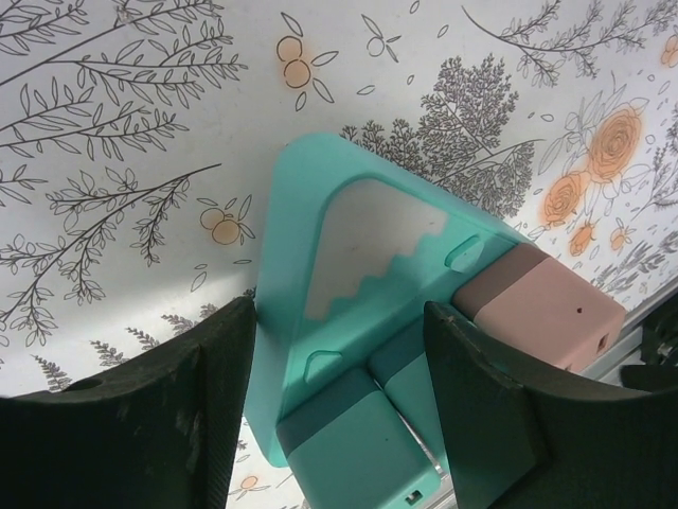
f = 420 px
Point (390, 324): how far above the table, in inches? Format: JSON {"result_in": 1.6}
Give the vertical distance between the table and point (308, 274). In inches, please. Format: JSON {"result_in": 1.8}
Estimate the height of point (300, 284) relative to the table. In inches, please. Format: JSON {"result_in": 1.8}
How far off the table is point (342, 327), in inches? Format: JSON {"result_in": 1.7}
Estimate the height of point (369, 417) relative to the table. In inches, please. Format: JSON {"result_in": 2.3}
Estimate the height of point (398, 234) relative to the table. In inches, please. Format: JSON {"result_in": 1.8}
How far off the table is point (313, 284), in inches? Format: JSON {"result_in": 1.8}
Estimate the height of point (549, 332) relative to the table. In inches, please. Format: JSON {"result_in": 2.8}
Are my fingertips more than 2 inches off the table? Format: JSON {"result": false}
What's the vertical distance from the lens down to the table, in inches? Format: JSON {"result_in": 5.8}
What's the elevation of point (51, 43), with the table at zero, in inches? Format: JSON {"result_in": 0.0}
